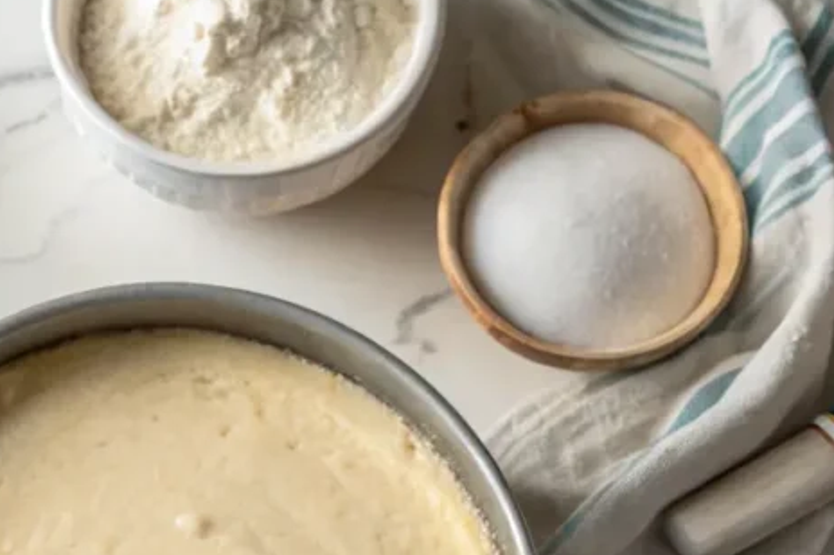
What's the z-distance of the wooden bowl at pixel [662, 135] from the camera?
A: 807 millimetres
B: 442 millimetres
A
Pixel [11, 69]: less than 400 millimetres from camera?
A: Yes
B: No
B
Quick check: how far is pixel [617, 417] from the wooden bowl at pixel [662, 135]?
A: 203 millimetres
B: 99 millimetres
B
What is the depth value of pixel [617, 417]?
A: 784 millimetres
B: 542 millimetres
A
